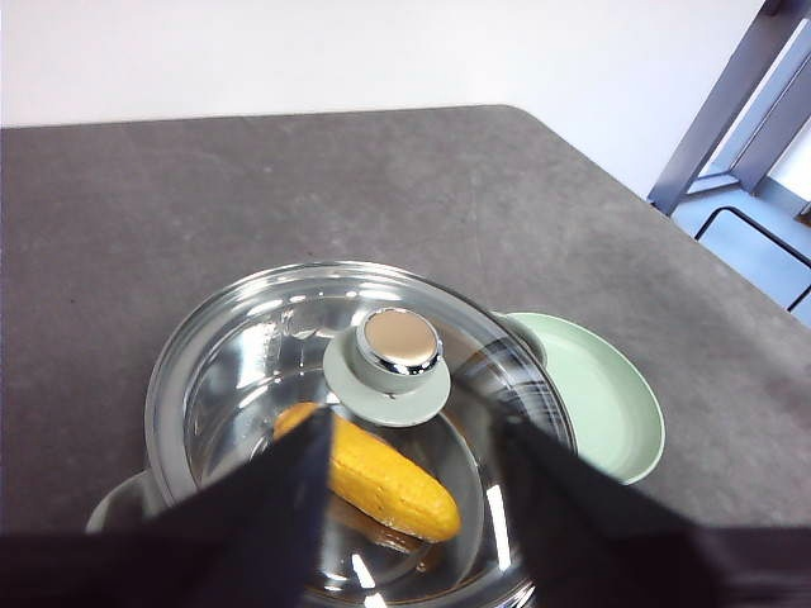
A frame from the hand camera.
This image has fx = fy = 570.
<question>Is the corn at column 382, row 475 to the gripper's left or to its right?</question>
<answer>Pretty sure it's left.</answer>
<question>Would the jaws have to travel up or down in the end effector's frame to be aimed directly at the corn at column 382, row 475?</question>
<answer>It's down.</answer>
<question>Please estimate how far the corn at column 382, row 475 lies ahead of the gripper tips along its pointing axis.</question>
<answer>Close to 15.0 cm.</answer>
